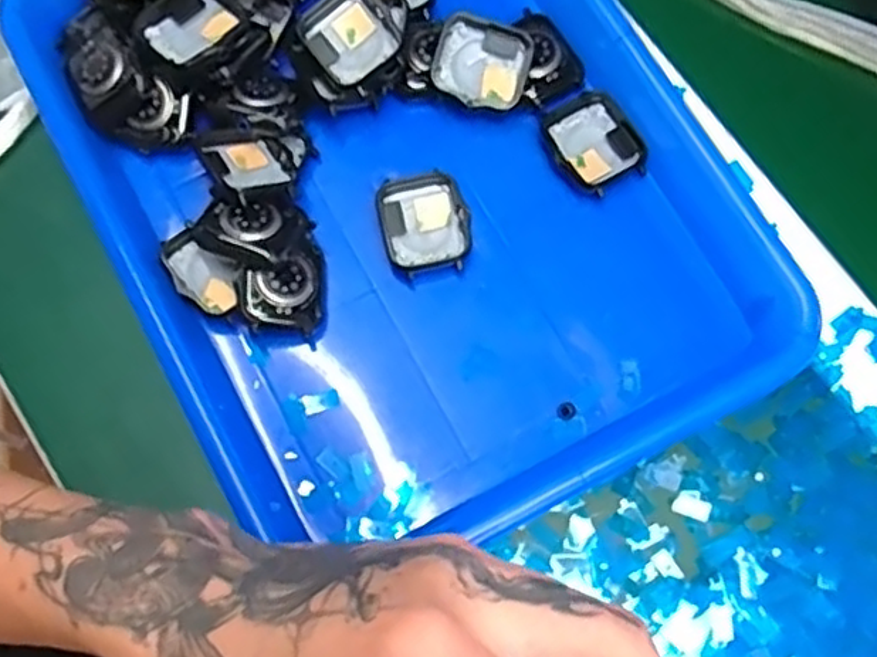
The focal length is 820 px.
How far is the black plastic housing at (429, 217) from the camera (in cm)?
36.6
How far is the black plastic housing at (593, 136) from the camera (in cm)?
37.8
